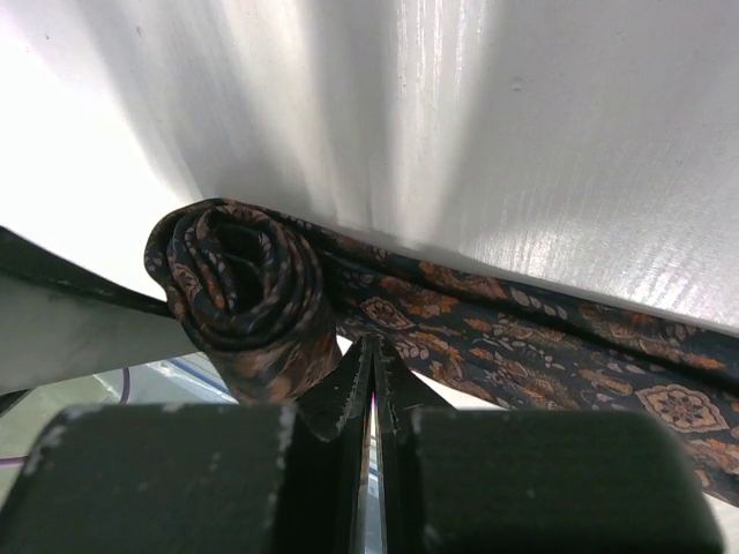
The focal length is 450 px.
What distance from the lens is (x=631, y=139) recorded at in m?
0.092

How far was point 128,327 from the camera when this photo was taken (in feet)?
0.533

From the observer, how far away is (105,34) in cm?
15.6

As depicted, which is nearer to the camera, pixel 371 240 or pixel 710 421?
pixel 710 421

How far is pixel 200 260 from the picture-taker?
6.16 inches

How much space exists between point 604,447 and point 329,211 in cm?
13.4

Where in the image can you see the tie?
(243, 283)

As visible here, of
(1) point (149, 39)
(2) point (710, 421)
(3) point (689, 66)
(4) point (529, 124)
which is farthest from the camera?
(1) point (149, 39)

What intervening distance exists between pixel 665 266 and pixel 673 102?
0.135 feet

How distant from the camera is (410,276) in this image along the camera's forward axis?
0.152 meters

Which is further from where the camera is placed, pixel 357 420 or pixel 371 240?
pixel 371 240

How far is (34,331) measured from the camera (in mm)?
146

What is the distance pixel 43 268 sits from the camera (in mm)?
131

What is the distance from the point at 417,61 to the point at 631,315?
0.084 meters

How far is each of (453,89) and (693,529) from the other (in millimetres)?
94

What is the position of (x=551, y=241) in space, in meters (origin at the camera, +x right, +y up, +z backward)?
(0.046, 0.012, -0.121)

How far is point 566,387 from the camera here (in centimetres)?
14.2

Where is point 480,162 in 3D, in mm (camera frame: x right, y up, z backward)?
(26, 31, -114)
